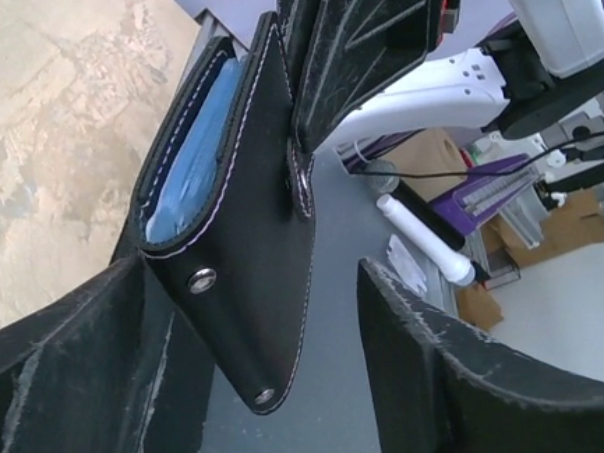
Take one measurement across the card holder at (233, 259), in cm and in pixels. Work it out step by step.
Actual size ≈ 9.0 cm
Edge pixels: (222, 38), (222, 371)
Apparent size = 371 − 38 = 333 px
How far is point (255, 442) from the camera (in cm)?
43.4
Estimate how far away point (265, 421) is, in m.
0.453
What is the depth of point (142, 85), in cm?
55.4
